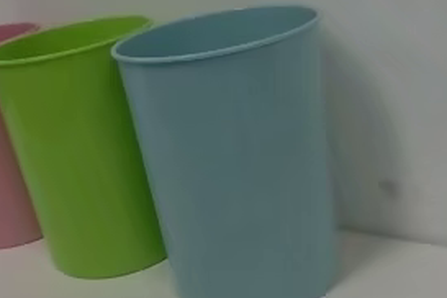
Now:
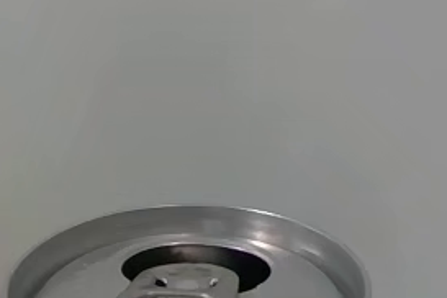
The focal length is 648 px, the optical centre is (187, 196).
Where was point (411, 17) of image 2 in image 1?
out of view
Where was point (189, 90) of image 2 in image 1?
out of view
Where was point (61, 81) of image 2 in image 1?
out of view
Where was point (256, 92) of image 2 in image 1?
out of view
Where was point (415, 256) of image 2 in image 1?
out of view
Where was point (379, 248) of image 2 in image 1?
out of view
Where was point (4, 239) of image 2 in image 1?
out of view
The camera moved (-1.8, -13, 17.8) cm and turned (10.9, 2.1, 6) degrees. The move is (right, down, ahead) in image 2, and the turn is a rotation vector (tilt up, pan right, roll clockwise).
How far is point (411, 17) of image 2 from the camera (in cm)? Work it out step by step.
Same point in image 1: out of view, so can't triangulate
Depth ≈ 32.3 cm
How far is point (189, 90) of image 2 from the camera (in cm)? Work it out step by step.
Same point in image 1: out of view, so can't triangulate
Depth ≈ 40.6 cm
